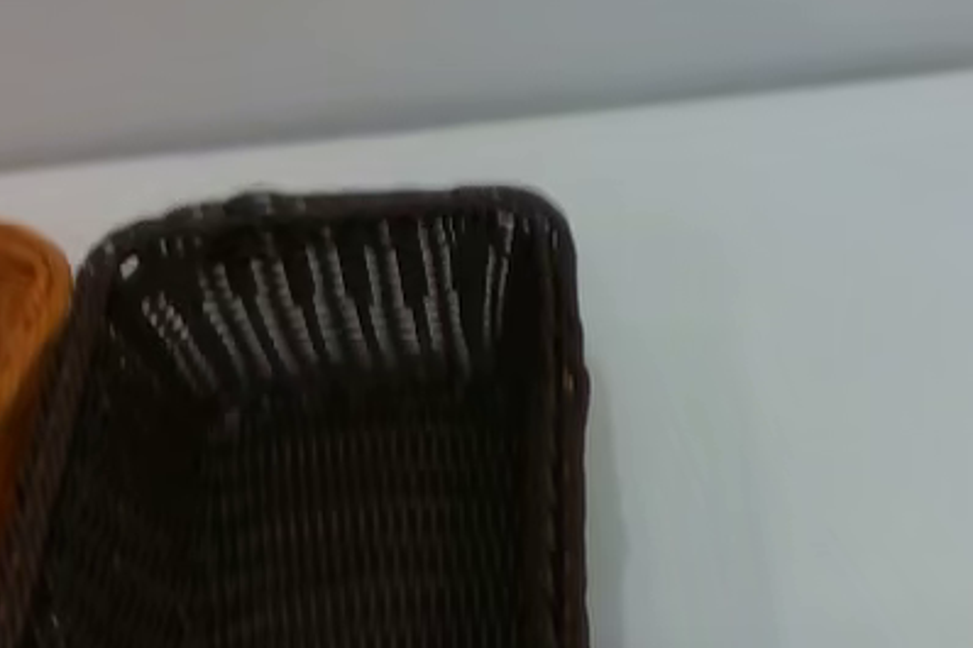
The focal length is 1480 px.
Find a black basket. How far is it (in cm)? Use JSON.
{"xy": [287, 556], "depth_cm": 60.7}
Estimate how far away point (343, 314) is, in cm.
65.8
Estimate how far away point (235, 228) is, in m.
0.636
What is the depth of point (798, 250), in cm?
70.7
